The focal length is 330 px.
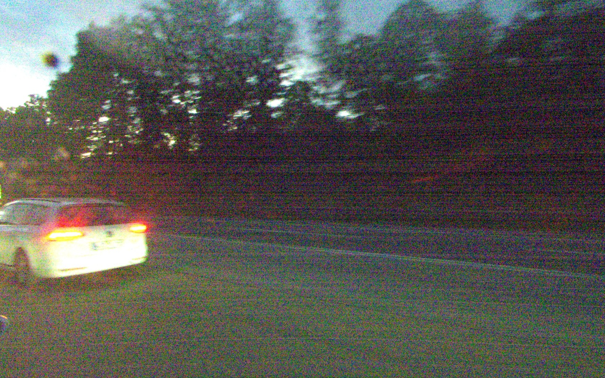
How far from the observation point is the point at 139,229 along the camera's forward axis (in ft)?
15.7

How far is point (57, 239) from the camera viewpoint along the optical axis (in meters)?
4.68

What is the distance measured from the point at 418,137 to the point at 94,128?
1892 inches

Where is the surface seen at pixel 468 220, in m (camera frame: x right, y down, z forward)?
(8.65, 1.61, 17.12)

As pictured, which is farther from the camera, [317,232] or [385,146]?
[385,146]

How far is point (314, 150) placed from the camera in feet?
125

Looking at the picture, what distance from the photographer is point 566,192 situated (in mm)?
18330

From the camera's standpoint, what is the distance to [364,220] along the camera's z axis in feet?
62.1

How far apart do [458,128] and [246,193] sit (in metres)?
19.8

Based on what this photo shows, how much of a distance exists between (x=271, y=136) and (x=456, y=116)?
19798mm

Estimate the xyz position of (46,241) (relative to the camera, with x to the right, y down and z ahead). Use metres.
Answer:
(-3.85, 0.76, 4.84)

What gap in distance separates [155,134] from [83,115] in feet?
39.6

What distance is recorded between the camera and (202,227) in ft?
52.2

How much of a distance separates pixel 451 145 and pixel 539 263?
2121 centimetres

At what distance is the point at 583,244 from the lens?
1068 cm

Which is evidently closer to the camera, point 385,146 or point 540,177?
point 540,177

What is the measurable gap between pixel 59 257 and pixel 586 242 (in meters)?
14.7

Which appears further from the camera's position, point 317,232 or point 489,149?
point 489,149

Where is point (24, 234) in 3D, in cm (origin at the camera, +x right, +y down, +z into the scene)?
(-453, 72, 526)

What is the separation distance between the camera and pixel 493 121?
82.1 ft

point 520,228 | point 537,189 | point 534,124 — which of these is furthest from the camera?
point 534,124

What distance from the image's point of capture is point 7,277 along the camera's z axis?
5.91 metres

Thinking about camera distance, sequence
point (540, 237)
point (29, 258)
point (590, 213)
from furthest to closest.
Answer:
1. point (590, 213)
2. point (540, 237)
3. point (29, 258)
